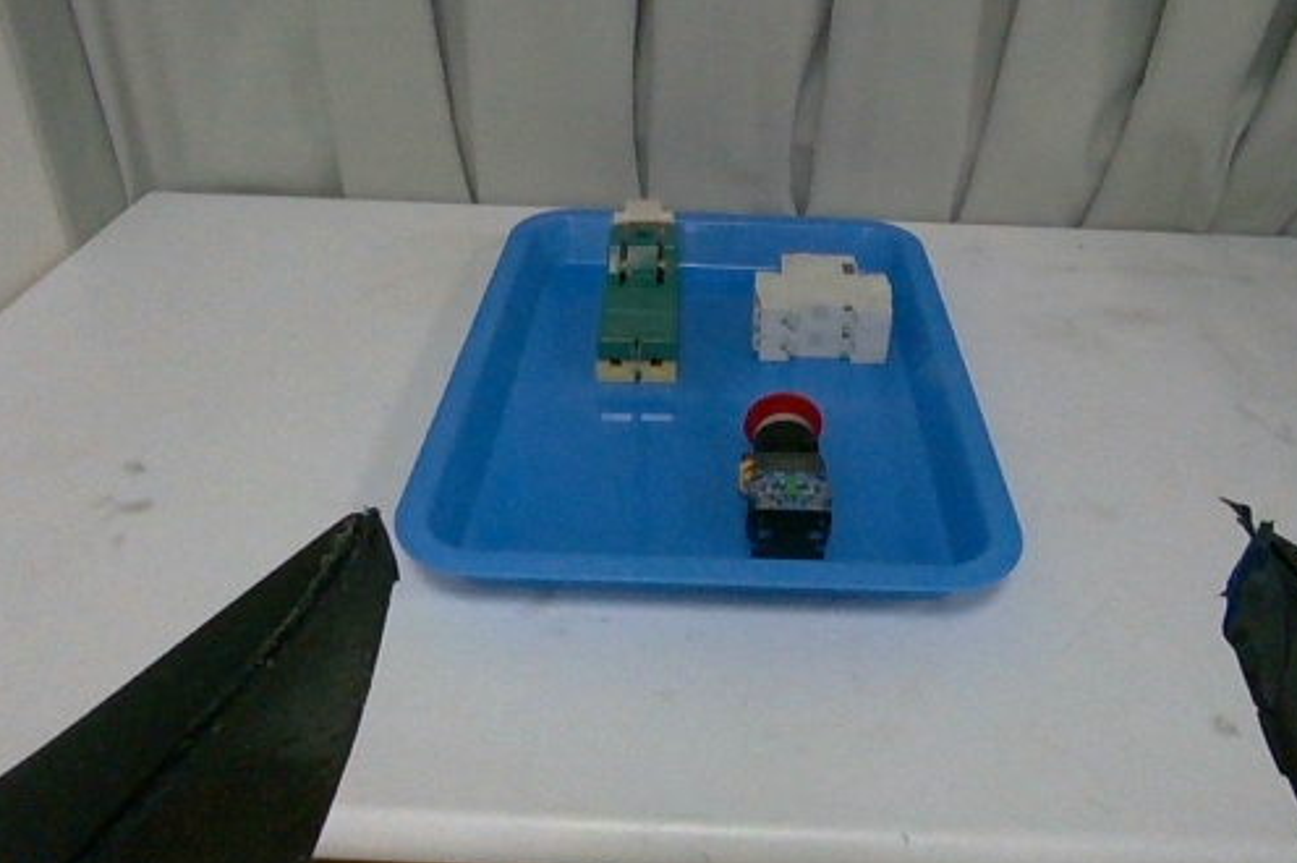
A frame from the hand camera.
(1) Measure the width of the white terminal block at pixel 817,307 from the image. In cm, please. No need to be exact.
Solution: approx. 7 centimetres
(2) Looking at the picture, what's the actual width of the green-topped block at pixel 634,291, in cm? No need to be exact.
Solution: approx. 4 centimetres
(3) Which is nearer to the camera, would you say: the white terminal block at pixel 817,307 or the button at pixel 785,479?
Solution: the button
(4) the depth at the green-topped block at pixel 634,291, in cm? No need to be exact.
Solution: approx. 60 centimetres
